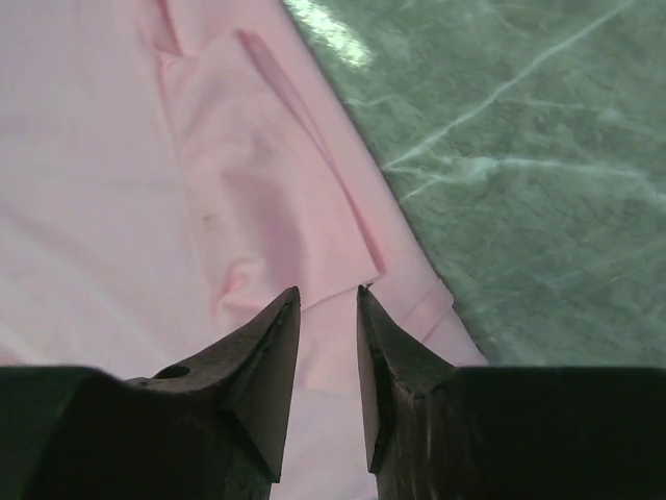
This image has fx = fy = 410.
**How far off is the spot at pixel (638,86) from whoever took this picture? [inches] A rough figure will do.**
8 inches.

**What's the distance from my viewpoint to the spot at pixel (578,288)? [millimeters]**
229 millimeters.

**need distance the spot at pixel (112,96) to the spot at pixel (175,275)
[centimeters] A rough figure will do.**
11 centimeters.

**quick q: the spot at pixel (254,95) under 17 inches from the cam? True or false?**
True.

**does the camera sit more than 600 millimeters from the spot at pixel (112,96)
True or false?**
False.

